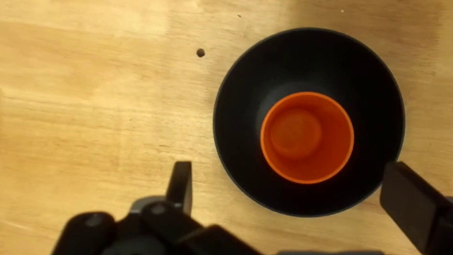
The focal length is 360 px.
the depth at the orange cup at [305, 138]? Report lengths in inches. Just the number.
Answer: 15.2
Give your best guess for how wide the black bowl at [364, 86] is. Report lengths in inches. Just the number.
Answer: 6.9
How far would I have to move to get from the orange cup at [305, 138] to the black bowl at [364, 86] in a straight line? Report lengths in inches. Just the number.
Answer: 3.1
